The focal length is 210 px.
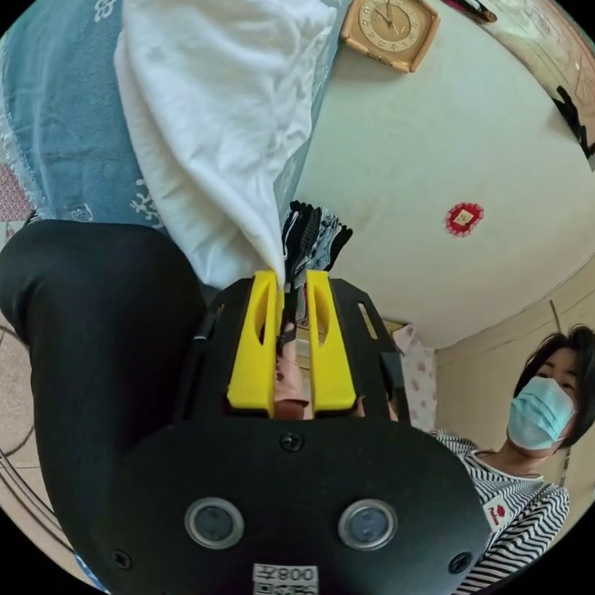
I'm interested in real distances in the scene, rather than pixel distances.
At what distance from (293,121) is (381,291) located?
253.7 centimetres

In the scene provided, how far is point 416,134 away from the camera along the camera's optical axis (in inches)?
40.95

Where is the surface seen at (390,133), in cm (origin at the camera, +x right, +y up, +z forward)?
(64.2, 108.1, 108.4)

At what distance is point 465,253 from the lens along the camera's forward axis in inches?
69.76

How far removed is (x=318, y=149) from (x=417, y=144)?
2.340 feet

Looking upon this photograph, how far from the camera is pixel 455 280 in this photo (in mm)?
2136

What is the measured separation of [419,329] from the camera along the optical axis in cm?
328.9

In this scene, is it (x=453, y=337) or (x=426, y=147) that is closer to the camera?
(x=426, y=147)

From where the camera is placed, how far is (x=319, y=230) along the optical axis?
1.546 metres

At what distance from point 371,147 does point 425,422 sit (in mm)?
3386

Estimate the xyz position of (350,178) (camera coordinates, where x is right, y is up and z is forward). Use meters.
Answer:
(0.420, 0.913, 1.459)

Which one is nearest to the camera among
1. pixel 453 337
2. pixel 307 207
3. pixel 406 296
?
pixel 307 207

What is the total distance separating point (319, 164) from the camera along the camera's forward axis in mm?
1409

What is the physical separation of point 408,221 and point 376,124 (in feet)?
2.958

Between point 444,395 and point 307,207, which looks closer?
point 307,207

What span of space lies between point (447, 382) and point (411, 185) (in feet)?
11.090

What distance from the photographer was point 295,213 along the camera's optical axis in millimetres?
1590

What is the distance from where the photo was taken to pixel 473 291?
220.4 centimetres

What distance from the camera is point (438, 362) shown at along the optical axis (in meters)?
3.521

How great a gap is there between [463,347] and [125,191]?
4.511 metres

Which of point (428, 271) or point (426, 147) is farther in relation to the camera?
point (428, 271)

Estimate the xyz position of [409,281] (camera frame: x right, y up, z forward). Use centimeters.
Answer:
(134.4, 17.4, 236.2)

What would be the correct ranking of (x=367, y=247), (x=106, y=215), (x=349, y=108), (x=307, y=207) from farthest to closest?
(x=367, y=247), (x=307, y=207), (x=349, y=108), (x=106, y=215)
